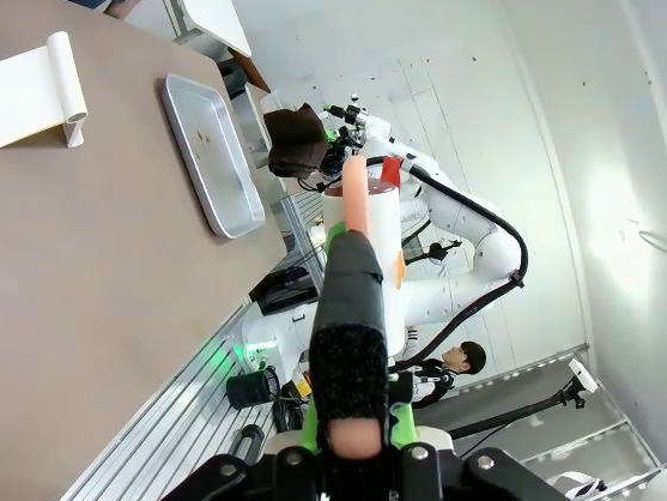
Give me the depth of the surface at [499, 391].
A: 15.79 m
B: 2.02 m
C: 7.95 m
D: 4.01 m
D

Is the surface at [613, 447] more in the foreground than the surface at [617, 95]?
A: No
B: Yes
A

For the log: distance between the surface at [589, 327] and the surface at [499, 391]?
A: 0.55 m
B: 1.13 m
B

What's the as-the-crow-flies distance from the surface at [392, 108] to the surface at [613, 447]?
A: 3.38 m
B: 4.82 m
A

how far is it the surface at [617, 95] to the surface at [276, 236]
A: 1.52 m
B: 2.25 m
B

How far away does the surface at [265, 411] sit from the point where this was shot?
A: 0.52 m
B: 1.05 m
B

